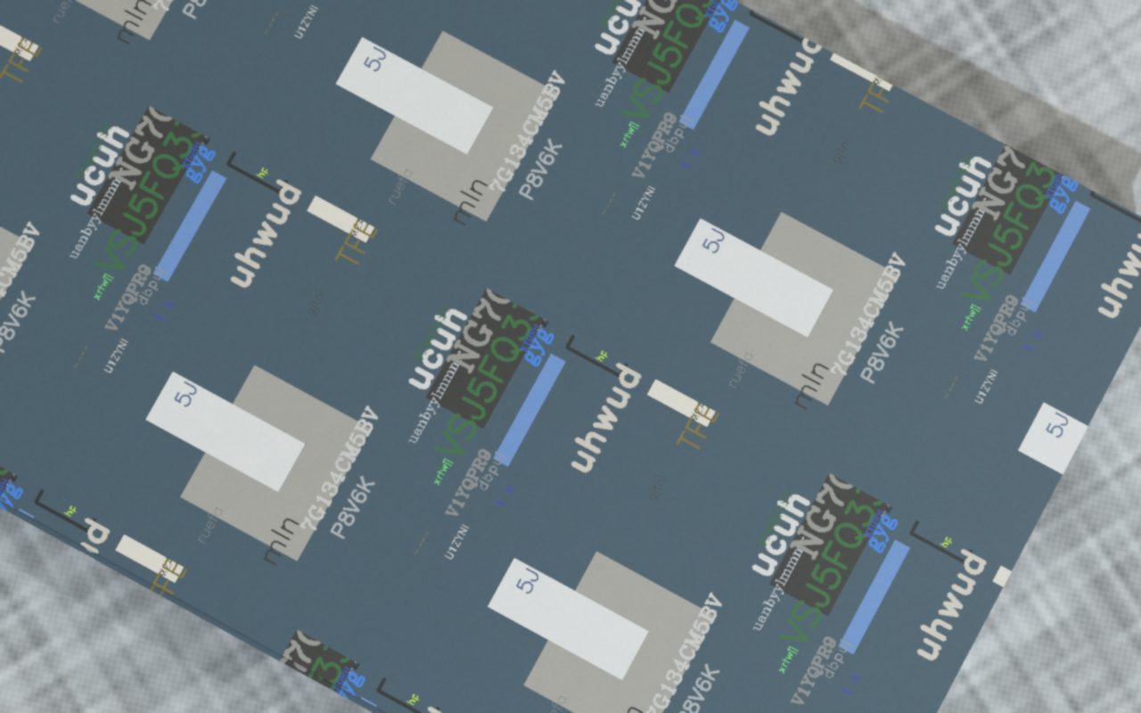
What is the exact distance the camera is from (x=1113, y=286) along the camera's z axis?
0.481 meters

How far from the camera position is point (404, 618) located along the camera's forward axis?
0.474 metres

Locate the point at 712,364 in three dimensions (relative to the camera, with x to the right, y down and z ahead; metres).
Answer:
(0.021, 0.001, 0.479)

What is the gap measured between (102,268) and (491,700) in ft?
0.286

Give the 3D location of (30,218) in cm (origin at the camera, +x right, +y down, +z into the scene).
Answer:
(-8.1, -2.1, 48.2)

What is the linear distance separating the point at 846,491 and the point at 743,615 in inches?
0.95

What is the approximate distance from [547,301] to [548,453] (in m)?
0.023

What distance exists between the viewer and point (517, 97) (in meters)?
0.485

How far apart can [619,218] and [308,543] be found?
6.7 centimetres

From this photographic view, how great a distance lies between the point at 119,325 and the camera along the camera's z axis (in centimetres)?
48.0

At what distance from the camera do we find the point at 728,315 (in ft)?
1.576

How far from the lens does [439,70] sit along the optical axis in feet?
1.592

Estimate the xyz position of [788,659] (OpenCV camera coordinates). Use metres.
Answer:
(0.032, 0.045, 0.474)

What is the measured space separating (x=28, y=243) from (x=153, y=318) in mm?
22

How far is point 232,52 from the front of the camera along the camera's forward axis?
1.593 ft

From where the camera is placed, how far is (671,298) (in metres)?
0.481

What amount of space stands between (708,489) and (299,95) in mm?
86

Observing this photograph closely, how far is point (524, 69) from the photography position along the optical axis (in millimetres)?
485
